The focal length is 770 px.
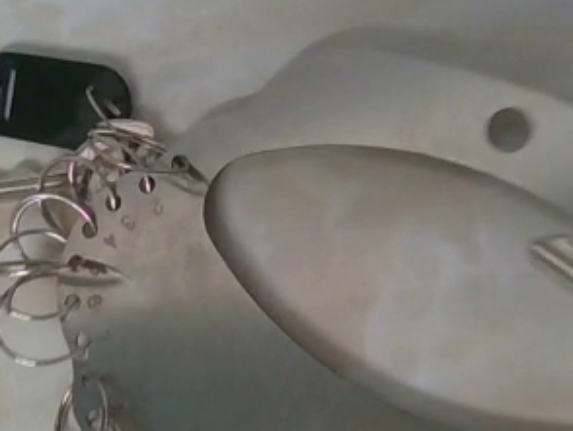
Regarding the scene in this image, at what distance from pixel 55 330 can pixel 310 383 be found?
2.74 inches

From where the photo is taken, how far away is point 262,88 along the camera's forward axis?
188 millimetres

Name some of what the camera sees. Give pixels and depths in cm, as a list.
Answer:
- black-tagged key (53,92): 20.4 cm

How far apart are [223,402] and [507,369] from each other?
0.214ft

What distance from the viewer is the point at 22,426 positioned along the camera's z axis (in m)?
0.194

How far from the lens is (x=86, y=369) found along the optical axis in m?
0.190

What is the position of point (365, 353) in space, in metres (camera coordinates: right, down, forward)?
(0.018, 0.031, 0.168)

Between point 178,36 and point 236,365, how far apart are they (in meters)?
0.083

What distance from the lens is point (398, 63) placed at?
17.8 centimetres

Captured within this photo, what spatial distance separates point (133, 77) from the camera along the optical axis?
20.0 centimetres

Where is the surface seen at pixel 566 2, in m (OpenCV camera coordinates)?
(0.059, -0.045, 0.168)

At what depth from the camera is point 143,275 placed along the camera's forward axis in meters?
0.190

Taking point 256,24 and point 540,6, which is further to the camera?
point 256,24

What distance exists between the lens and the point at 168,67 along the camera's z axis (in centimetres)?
19.7

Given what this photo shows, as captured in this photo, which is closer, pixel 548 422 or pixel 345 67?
pixel 548 422

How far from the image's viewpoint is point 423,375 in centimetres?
16.3

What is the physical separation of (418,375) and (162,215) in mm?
73
